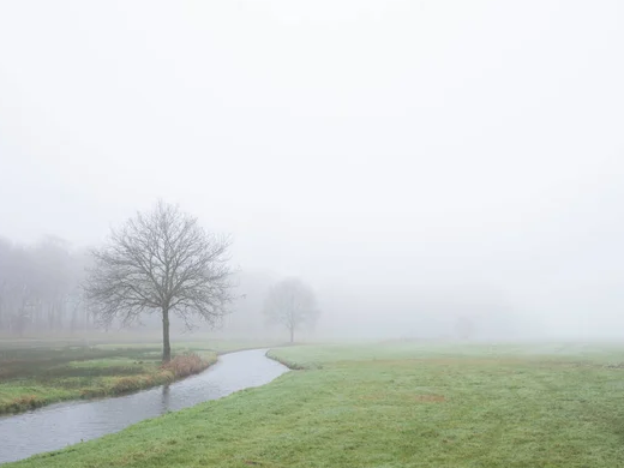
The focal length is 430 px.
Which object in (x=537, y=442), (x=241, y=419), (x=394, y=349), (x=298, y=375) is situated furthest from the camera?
(x=394, y=349)

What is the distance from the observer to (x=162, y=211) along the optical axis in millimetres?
50747

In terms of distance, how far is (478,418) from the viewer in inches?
807

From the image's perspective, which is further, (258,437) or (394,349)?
(394,349)

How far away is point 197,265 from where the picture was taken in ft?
165

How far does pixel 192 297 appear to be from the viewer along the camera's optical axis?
161ft

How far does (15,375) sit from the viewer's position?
35.7m

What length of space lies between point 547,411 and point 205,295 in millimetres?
36868

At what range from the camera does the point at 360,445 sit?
16692 millimetres

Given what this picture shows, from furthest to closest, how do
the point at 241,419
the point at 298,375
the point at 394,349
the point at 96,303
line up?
the point at 394,349, the point at 96,303, the point at 298,375, the point at 241,419

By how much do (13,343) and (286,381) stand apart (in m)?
63.9

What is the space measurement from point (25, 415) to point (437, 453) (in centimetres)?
2341

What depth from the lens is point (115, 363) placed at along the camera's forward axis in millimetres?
46634

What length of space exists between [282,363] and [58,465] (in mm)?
42001

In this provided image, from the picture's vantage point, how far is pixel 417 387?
29.5 m

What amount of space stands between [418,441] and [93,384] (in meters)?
26.8

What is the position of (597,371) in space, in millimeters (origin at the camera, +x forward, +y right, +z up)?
(35830, 24000, -11597)

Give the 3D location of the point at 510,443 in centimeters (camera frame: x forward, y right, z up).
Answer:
(1655, 769, -812)

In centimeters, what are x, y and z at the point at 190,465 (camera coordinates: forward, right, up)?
(1490, -415, -791)

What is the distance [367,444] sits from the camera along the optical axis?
16.8 meters

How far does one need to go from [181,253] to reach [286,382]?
21994 millimetres

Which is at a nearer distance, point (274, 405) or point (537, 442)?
point (537, 442)

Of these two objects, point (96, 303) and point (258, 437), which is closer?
point (258, 437)
